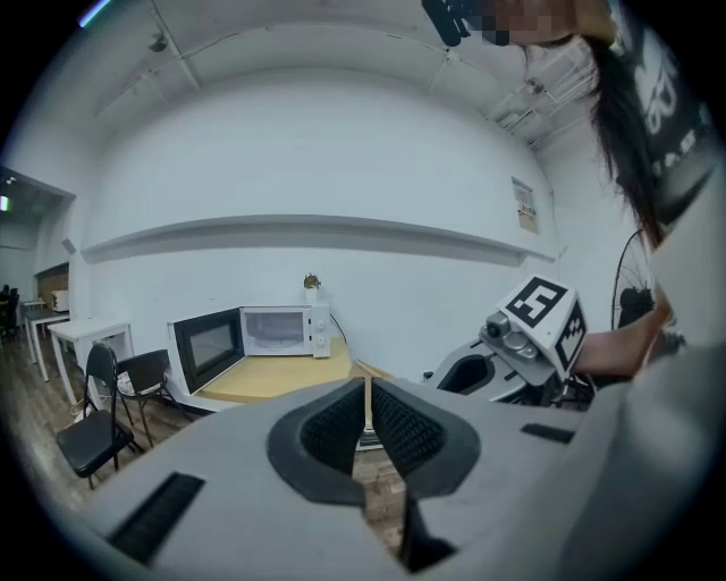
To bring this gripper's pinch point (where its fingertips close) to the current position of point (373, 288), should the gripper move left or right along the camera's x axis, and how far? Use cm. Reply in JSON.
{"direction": "right", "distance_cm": 5.8}

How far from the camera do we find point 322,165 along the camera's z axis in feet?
3.086

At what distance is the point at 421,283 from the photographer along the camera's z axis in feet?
4.054

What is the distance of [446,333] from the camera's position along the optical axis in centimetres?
129.4

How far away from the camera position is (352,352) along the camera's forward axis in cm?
115.3

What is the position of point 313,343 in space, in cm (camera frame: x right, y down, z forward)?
(-23.6, 25.2, 76.2)

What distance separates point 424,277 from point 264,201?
1.194 m

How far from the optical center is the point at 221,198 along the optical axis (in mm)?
824

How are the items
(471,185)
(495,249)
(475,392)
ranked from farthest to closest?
(495,249)
(471,185)
(475,392)

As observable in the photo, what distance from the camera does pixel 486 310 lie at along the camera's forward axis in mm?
1366

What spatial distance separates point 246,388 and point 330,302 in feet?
2.334

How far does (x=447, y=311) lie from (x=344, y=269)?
2.862 feet

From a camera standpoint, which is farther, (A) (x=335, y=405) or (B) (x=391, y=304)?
(B) (x=391, y=304)

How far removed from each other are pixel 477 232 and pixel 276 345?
1541 millimetres

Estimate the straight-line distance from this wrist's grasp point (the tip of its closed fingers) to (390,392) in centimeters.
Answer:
2.7

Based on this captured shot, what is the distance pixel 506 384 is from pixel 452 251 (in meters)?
1.357

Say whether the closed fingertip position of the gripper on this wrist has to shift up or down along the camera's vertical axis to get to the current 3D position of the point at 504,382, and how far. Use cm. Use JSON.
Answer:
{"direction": "down", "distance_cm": 3.3}

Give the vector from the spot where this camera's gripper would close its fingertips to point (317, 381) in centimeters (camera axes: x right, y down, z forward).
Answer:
(-18.7, 30.0, 48.4)

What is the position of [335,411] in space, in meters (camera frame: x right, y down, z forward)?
(-0.014, 0.059, 0.071)

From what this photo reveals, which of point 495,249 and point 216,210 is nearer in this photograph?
point 216,210

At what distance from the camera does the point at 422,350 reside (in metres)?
1.261

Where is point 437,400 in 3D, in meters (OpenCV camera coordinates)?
(0.034, 0.052, 0.068)

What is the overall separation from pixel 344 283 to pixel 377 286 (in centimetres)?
22.7

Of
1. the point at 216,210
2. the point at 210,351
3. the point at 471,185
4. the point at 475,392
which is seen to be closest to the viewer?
the point at 475,392

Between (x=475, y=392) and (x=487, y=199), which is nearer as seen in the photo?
(x=475, y=392)

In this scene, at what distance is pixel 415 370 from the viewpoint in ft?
4.132

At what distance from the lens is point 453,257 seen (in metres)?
1.281
